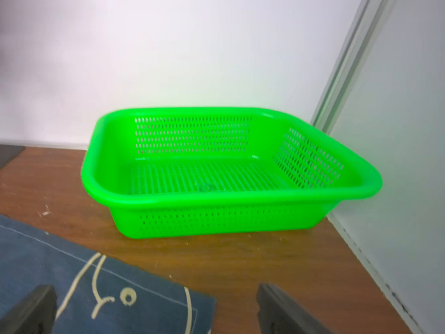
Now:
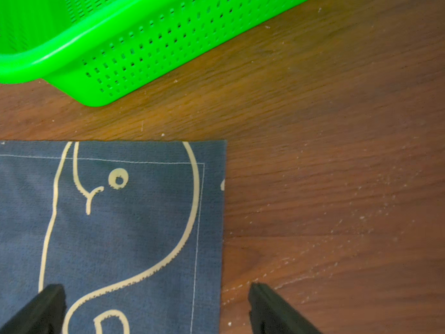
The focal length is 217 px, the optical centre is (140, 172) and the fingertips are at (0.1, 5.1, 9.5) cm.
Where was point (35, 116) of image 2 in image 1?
[79, 225]
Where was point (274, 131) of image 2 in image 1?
[250, 305]
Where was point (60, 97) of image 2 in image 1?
[102, 220]
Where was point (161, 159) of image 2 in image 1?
[165, 294]
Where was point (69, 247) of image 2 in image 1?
out of view
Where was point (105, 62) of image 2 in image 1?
[154, 215]
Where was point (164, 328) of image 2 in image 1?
out of view
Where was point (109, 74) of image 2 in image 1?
[151, 221]
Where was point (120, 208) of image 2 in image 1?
[123, 322]
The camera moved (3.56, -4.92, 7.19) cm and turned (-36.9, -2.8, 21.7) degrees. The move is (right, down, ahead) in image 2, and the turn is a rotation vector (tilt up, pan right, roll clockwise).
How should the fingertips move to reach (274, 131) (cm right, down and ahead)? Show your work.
Same point in image 1: (250, 305)
Lens distortion: small, but non-square pixels can throw off triangulation
Depth: about 17.4 cm
Right of the camera: about 10.7 cm
Down from the camera: about -3.1 cm
From the fingertips = (right, down, depth) - fingertips = (10.7, -3.1, 17.4) - (0.1, 5.1, 9.5) = (10.6, -8.2, 7.9) cm
Between the fingers? no
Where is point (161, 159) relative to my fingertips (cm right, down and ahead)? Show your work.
Same point in image 1: (165, 294)
Lens distortion: small, but non-square pixels can throw off triangulation
Depth: about 18.9 cm
Right of the camera: about 1.9 cm
Down from the camera: about -1.0 cm
From the fingertips = (right, down, depth) - fingertips = (1.9, -1.0, 18.9) - (0.1, 5.1, 9.5) = (1.8, -6.1, 9.4) cm
Between the fingers? no
